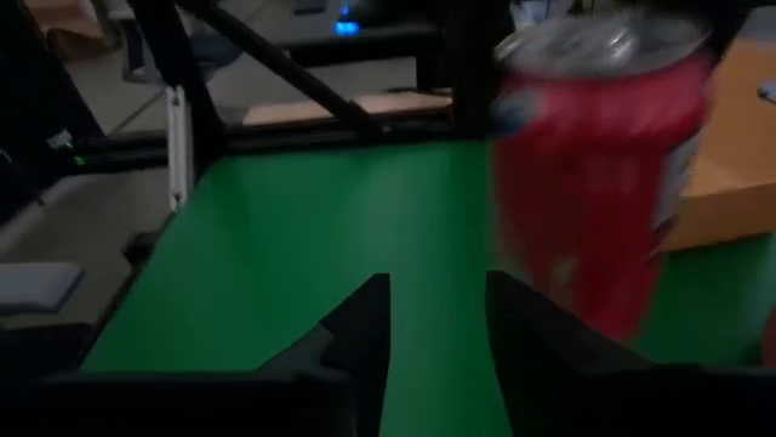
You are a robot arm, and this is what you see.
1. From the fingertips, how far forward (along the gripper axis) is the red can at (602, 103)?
17 mm.
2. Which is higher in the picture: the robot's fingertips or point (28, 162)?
Point (28, 162).
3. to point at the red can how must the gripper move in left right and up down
48 mm right, 48 mm up.
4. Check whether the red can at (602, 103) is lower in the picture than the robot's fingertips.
No.
